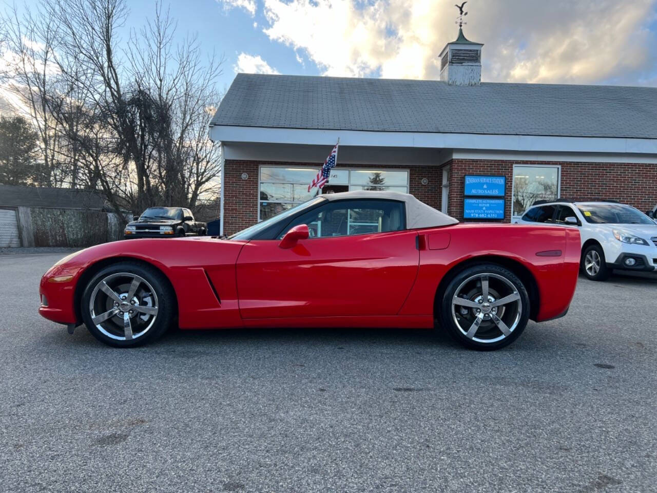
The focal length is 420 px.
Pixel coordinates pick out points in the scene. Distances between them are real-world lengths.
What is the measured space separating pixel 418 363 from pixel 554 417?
1022mm

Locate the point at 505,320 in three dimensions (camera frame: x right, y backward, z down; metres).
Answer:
(1.46, -3.50, 0.61)

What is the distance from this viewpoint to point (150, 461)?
1823mm

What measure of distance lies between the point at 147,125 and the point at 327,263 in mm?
19168

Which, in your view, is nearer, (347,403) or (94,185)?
(347,403)

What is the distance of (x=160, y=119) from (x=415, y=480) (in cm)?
2124

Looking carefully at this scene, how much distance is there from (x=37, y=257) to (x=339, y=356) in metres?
13.0

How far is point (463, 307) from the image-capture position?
3.52 metres

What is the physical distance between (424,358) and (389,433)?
4.11ft

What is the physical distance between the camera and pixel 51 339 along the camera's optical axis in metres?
3.66

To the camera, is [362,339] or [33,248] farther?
[33,248]

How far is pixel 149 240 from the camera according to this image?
3496mm

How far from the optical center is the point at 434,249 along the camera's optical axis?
3408 millimetres

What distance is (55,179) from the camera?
25.0m

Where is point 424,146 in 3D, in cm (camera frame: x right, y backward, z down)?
(273, -1208, -285)

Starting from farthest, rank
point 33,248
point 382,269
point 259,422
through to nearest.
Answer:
point 33,248, point 382,269, point 259,422

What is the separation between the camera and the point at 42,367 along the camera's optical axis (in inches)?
116

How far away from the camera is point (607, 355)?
11.1 feet

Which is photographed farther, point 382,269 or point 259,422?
point 382,269

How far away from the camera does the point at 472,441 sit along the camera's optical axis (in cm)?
201

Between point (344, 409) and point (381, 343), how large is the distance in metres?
1.34

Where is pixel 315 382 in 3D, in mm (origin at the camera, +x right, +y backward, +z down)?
(-81, -2732, 880)

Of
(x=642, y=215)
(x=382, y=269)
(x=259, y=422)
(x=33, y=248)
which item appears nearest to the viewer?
(x=259, y=422)
